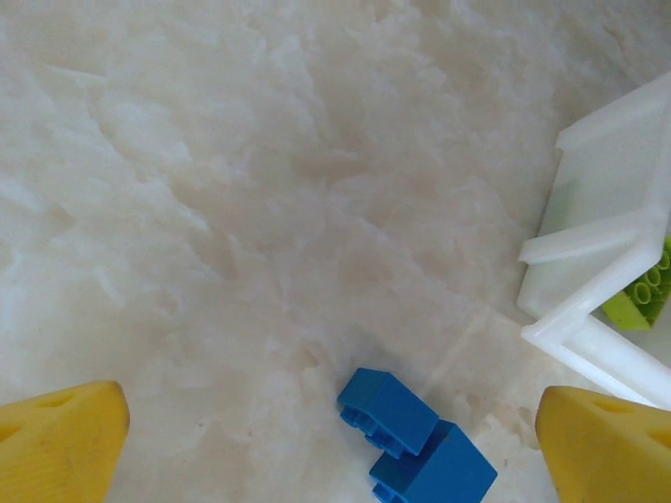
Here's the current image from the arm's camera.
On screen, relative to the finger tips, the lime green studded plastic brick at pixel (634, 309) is higher.
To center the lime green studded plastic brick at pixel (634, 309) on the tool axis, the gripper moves 17.8 cm right and 6.2 cm down.
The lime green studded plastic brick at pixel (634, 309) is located 23.1 cm from the end effector's fingertips.
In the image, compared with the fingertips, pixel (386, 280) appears higher.
